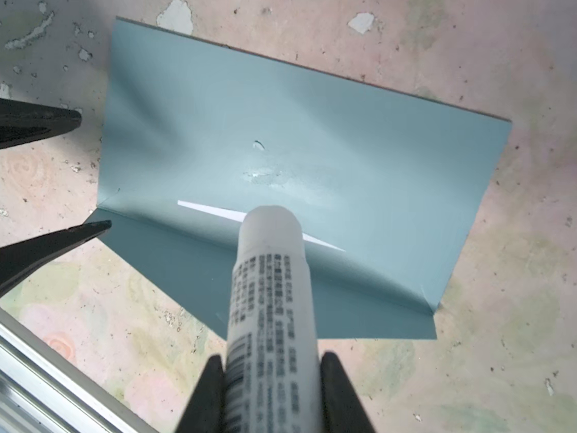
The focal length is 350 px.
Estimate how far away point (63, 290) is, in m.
0.253
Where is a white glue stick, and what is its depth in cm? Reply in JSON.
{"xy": [272, 417], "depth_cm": 6.6}
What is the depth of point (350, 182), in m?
0.198
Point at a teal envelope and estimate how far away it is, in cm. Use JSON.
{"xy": [230, 131], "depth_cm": 20.2}
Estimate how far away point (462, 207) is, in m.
0.191
